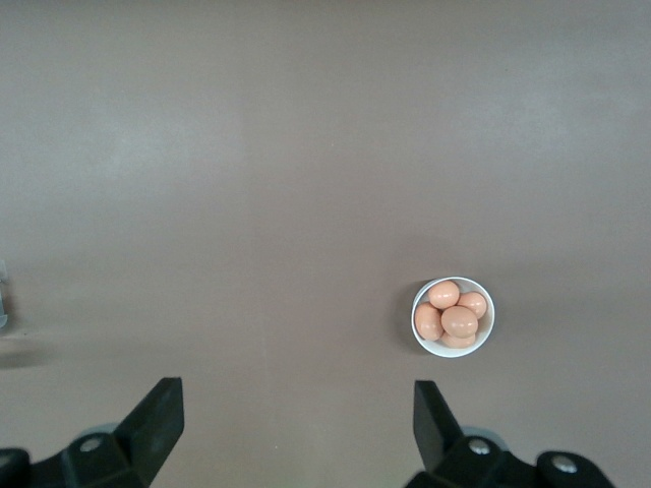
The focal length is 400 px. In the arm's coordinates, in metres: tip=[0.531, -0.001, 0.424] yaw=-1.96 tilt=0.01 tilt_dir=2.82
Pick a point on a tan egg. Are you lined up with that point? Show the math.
Tan egg: pixel (425, 315)
Spot straight below the gripper: (317, 250)
Error right in the image ≈ 0.153 m
Error up in the image ≈ -0.090 m
Image right, in the arm's axes = (cos(yaw), sin(yaw)) = (cos(-1.96), sin(-1.96)) = (-0.379, -0.925)
Image up, in the arm's axes = (-sin(yaw), cos(yaw)) = (0.925, -0.379)
Move = error right × image right + error up × image up = 0.153 × (-0.379, -0.925) + (-0.090) × (0.925, -0.379) = (-0.141, -0.107) m
Goal = tip + move = (0.531, -0.001) + (-0.141, -0.107) = (0.390, -0.108) m
Distance to move = √((-0.141)² + (-0.107)²) = 0.177 m
Lined up (within 0.02 m)? 0.177 ≥ 0.02, so no
